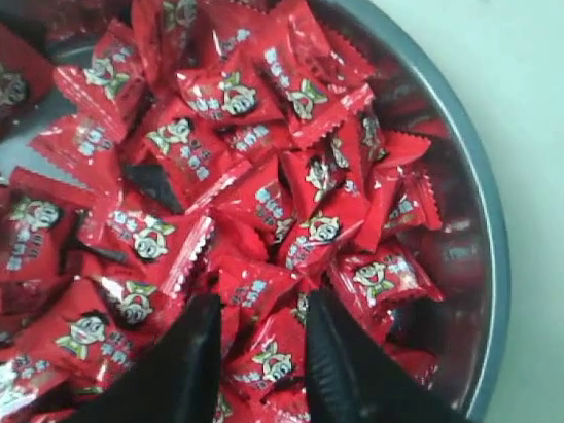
1. Compute the depth of the grey bowl wall near (476, 224) in camera coordinates.
1: 12.0 centimetres
2: 18.1 centimetres
3: 8.0 centimetres
2: 18.1 centimetres
2. Compute the depth of the spot at (424, 382) in camera coordinates.
1: 38.8 centimetres
2: 19.5 centimetres
3: 9.8 centimetres
2: 19.5 centimetres
3. Compute the depth of the spot at (46, 226) in camera coordinates.
1: 72.1 centimetres
2: 27.4 centimetres
3: 44.5 centimetres
4: 16.9 centimetres
4: 16.9 centimetres
4. Compute the depth of the spot at (301, 344) in camera coordinates.
1: 18.8 centimetres
2: 4.2 centimetres
3: 11.4 centimetres
4: 6.9 centimetres
1: 18.8 centimetres
5. Compute the depth of the spot at (460, 278) in camera coordinates.
1: 19.2 centimetres
2: 32.1 centimetres
1: 19.2 centimetres
6. Compute the depth of the spot at (9, 56) in camera coordinates.
1: 16.1 centimetres
2: 33.8 centimetres
3: 70.9 centimetres
1: 16.1 centimetres
7. the depth at the spot at (483, 283)?
1: 31.5 centimetres
2: 10.6 centimetres
3: 18.3 centimetres
4: 54.4 centimetres
3: 18.3 centimetres
